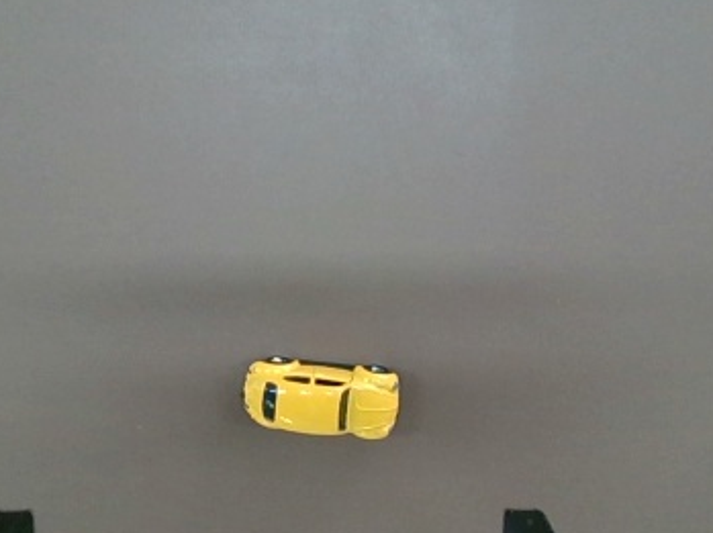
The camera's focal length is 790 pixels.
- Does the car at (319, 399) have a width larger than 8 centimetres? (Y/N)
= N
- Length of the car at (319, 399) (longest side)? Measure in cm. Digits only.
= 10.7
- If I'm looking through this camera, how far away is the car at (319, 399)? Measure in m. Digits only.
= 0.521
